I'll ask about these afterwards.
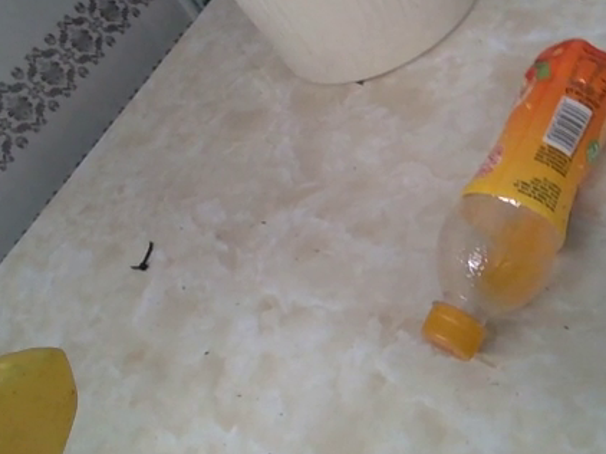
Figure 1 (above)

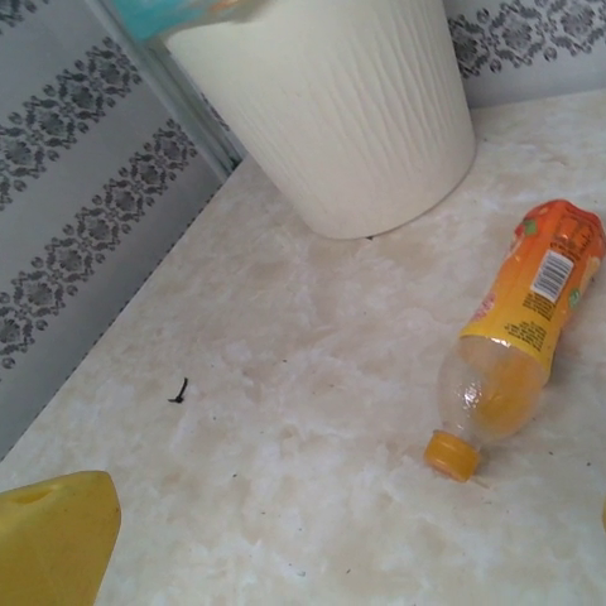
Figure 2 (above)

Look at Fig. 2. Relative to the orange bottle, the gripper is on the left.
